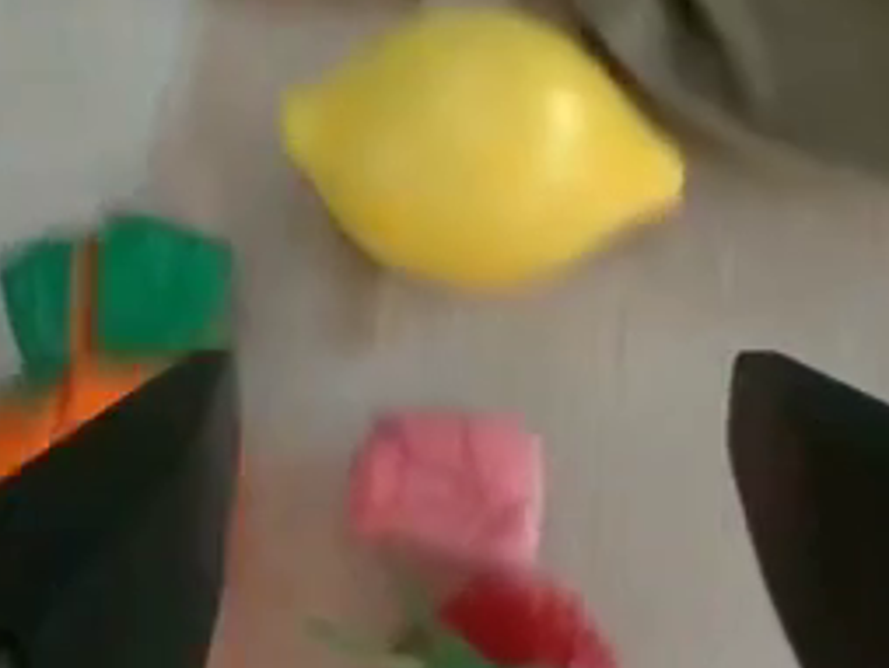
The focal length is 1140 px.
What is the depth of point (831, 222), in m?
0.21
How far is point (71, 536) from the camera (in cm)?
6.9
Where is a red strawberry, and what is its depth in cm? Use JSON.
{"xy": [502, 648], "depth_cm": 15.0}
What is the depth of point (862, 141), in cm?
20.4
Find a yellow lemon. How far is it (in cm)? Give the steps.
Location: (477, 148)
Endpoints: (348, 233), (607, 72)
Size in pixels = sqrt((607 - 348)**2 + (233 - 72)**2) = 305 px
Physical size ~ 4.6 cm
Distance = focal length * physical size / size in pixels = 1140 * 4.6 / 305 = 17.2 cm
